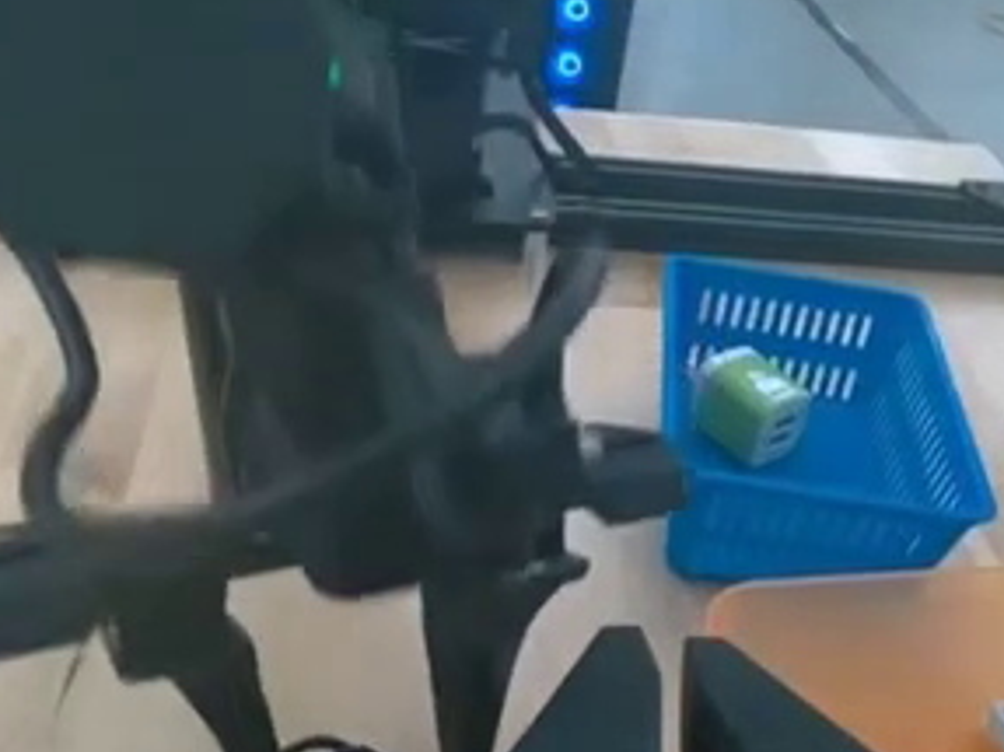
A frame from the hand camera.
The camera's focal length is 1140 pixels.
To grasp the green-and-white plug block seen at (750, 400), what opening width is needed? (in metres) Answer in JSON.
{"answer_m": 0.048}

Which object has the greater depth, the green-and-white plug block seen at (750, 400) or the blue bin seen at (869, 501)? Answer in JSON.
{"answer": "green-and-white plug block"}

What distance is there between the green-and-white plug block seen at (750, 400) and the blue bin seen at (869, 501)? (in metres) Answer in JSON.
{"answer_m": 0.090}

